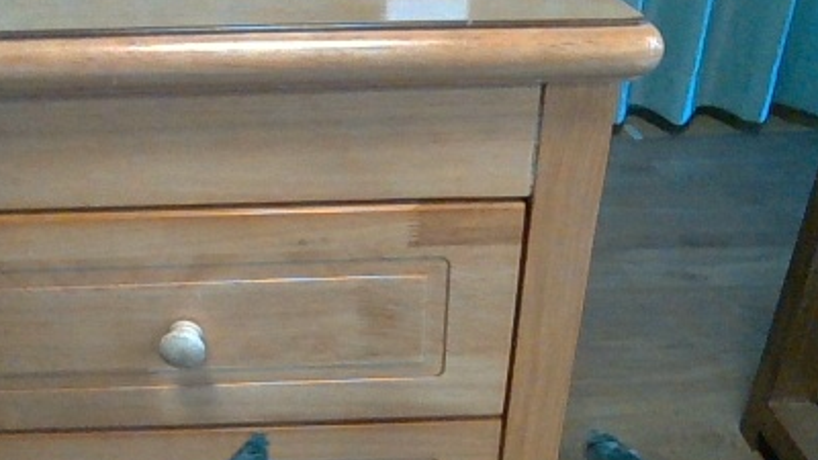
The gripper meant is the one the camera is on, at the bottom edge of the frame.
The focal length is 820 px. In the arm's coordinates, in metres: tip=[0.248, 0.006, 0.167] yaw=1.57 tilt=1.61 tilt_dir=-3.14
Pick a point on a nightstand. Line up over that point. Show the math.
Nightstand: pixel (187, 58)
Where the gripper would land: below the picture
Error right in the picture: about -0.084 m
Error up in the picture: about 0.292 m
Picture right, in the arm's axes = (cos(yaw), sin(yaw)) = (cos(1.57), sin(1.57)) = (0.001, 1.000)
Picture up, in the arm's axes = (-sin(yaw), cos(yaw)) = (-1.000, 0.001)
Move = error right * picture right + error up * picture up = -0.084 * (0.001, 1.000) + 0.292 * (-1.000, 0.001) = (-0.292, -0.084) m
Goal = tip + move = (0.248, 0.006) + (-0.292, -0.084) = (-0.044, -0.078) m
Length of the move = sqrt((-0.292)^2 + (-0.084)^2) = 0.304 m
Already lined up (within 0.02 m)? 0.304 >= 0.02, so no
